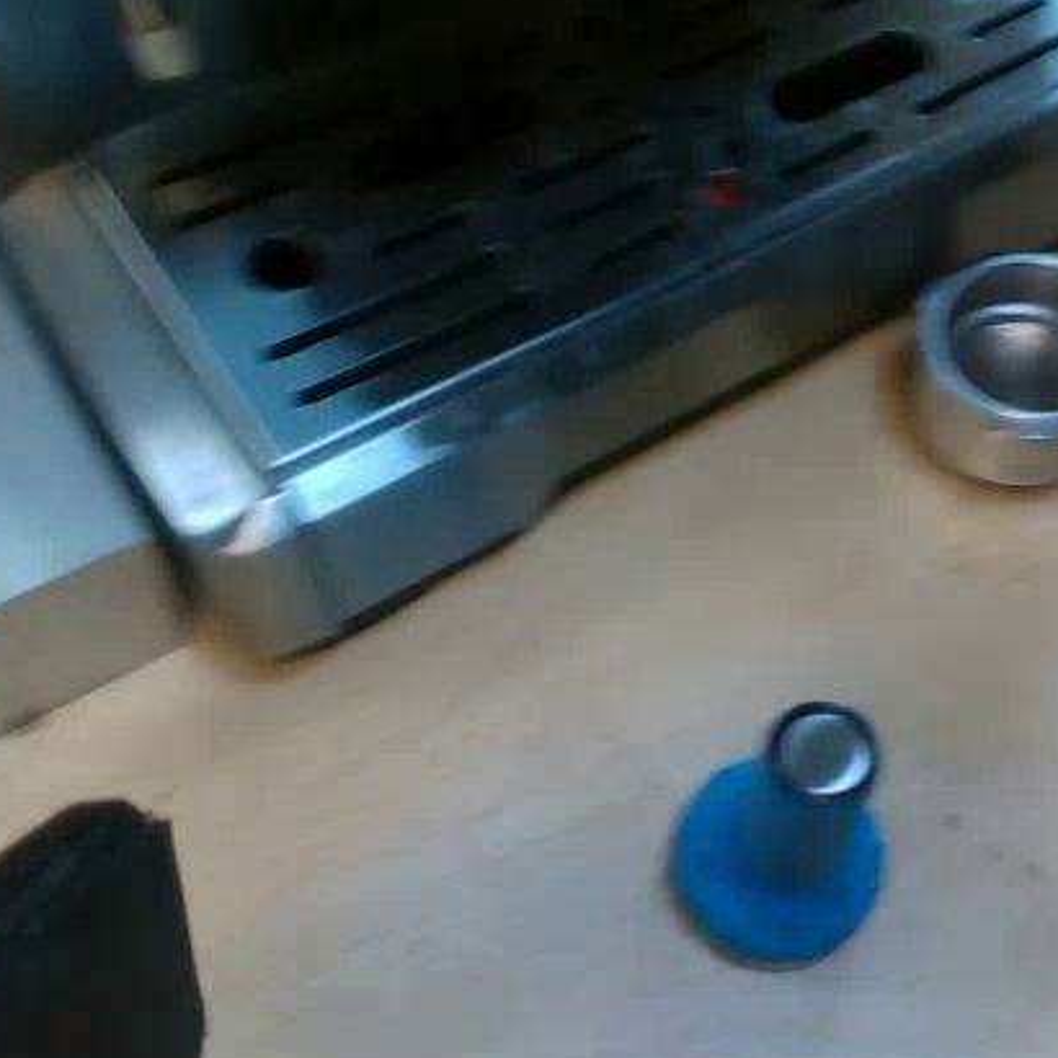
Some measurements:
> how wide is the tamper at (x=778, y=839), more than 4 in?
No
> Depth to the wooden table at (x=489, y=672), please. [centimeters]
39.9 cm or so.
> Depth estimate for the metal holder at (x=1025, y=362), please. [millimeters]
Somewhere near 442 mm.
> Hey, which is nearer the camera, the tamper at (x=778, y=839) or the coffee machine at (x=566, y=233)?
the tamper
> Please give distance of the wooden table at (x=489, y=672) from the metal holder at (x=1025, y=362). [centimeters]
About 17.4 cm apart.
